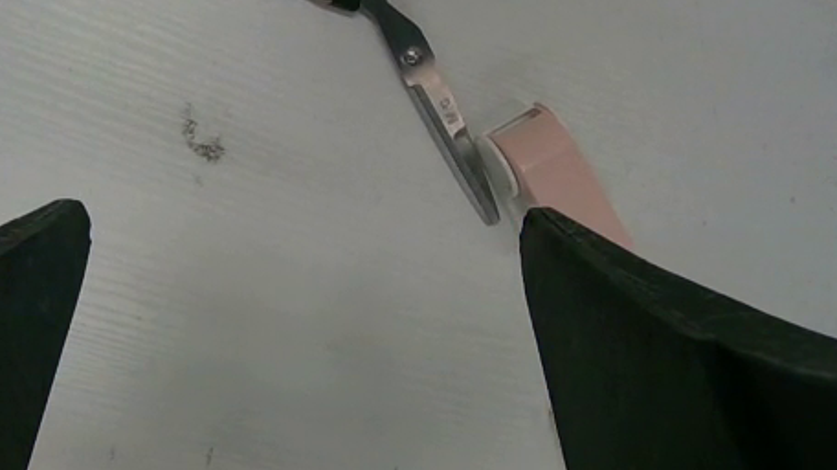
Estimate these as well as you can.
**Question:** Distance from the jaw tips to the pink eraser near (555, 166) along the approach axis?
[A] 4 centimeters
[B] 6 centimeters
**Answer:** B

**Question:** In the photo, does the pink eraser near (555, 166) appear to the left of the hand?
[A] No
[B] Yes
**Answer:** A

